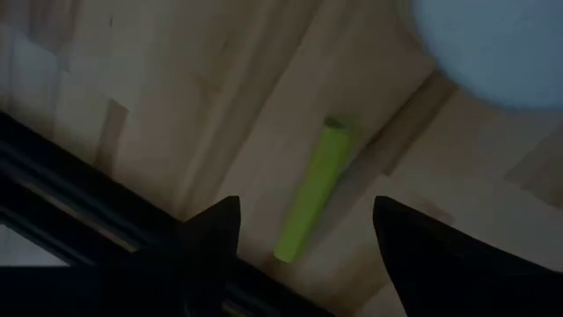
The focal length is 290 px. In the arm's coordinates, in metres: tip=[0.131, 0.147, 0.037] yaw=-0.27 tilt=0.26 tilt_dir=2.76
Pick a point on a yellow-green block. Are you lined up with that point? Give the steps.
Yellow-green block: pixel (314, 191)
Where the gripper would land: (320, 182)
Error right in the picture ≈ -0.003 m
Error up in the picture ≈ -0.005 m
Picture right, in the arm's axes = (cos(yaw), sin(yaw)) = (cos(-0.27), sin(-0.27)) = (0.964, -0.267)
Picture up, in the arm's axes = (-sin(yaw), cos(yaw)) = (0.267, 0.964)
Move = error right * picture right + error up * picture up = -0.003 * (0.964, -0.267) + (-0.005) * (0.267, 0.964) = (-0.004, -0.004) m
Target = tip + move = (0.131, 0.147) + (-0.004, -0.004) = (0.127, 0.143) m
Length of the move = sqrt((-0.004)^2 + (-0.004)^2) = 0.006 m
Lined up (within 0.02 m)? 0.006 < 0.02, so yes
